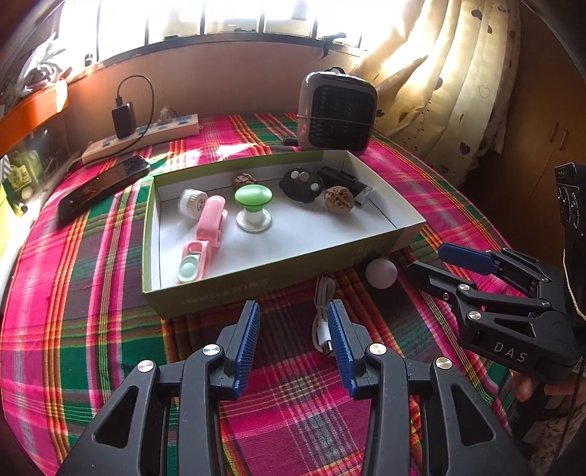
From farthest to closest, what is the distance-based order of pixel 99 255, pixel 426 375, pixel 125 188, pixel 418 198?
1. pixel 418 198
2. pixel 125 188
3. pixel 99 255
4. pixel 426 375

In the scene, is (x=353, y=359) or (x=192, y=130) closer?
(x=353, y=359)

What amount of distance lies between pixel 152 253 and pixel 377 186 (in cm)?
23.7

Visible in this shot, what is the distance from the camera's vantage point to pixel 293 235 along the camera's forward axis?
205 millimetres

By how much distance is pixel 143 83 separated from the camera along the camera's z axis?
0.333 m

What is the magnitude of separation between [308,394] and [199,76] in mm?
603

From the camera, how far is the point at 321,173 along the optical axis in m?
0.252

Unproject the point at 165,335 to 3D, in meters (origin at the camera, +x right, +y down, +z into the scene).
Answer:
(-0.088, 0.060, 0.130)

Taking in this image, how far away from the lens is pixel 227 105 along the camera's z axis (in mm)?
458

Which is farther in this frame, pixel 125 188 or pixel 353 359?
pixel 125 188

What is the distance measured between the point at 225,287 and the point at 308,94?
273mm

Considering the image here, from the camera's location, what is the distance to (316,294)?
0.538 ft

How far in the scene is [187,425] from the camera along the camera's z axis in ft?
0.138

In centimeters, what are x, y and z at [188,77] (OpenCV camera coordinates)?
(-24.2, -40.0, 37.2)

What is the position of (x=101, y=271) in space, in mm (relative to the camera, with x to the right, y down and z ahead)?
(-177, 21, 152)

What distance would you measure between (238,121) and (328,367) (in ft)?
1.572

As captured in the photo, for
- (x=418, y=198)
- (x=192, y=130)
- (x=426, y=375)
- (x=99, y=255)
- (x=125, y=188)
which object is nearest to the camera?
(x=426, y=375)

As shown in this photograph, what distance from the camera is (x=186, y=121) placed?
0.341m

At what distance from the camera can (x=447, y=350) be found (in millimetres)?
141

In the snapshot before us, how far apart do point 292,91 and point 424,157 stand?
0.479 m

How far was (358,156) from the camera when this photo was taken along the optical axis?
13.88 inches

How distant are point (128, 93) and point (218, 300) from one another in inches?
22.01

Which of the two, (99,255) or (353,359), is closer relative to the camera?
(353,359)
